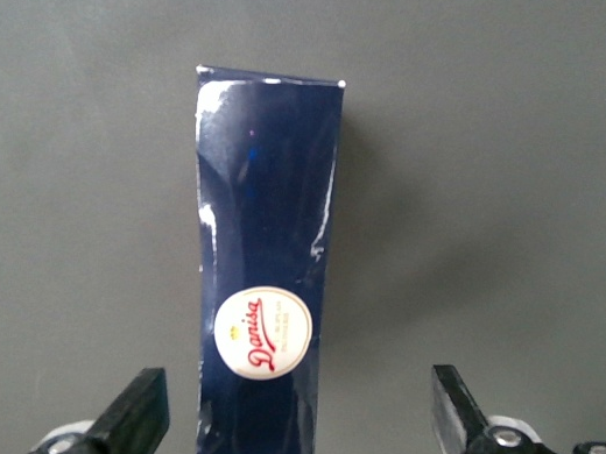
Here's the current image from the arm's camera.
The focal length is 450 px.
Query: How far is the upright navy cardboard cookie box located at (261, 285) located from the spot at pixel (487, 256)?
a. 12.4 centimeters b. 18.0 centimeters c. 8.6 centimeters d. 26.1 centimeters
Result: b
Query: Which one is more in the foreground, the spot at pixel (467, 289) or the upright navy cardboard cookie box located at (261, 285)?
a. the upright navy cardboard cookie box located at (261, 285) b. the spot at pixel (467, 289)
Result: a
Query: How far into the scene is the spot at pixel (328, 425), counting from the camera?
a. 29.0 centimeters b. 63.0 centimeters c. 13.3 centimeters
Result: a
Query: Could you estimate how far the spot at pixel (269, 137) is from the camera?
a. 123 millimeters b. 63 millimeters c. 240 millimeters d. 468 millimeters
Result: a
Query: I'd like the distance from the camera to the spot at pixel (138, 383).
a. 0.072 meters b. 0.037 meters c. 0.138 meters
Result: c
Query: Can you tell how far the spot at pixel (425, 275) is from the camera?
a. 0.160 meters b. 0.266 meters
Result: b
